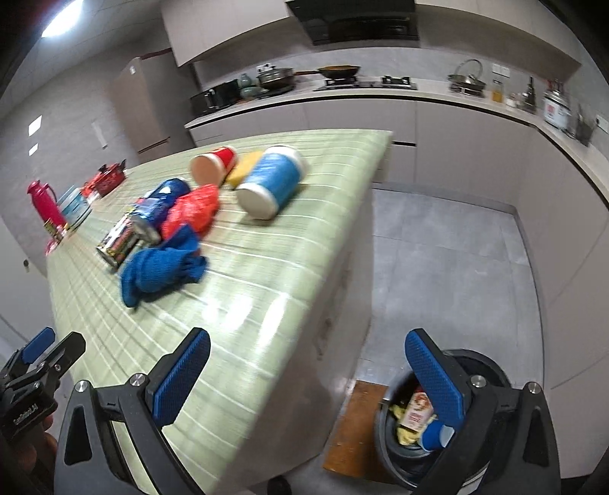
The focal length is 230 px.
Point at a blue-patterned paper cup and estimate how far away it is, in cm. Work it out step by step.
Location: (271, 182)
Edges: (253, 167), (291, 196)
Apparent span = sqrt((291 - 253)^2 + (196 - 167)^2) = 48 px
Real span: about 5.8 cm
Depth = focal length * real span / apparent span = 230 * 5.8 / 48 = 27.8 cm
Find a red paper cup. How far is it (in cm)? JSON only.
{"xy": [210, 167], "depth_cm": 35.3}
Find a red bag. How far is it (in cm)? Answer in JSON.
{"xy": [195, 208], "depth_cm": 26.8}
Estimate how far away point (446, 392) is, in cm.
6.4
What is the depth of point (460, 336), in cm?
88.8
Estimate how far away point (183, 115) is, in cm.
188.9
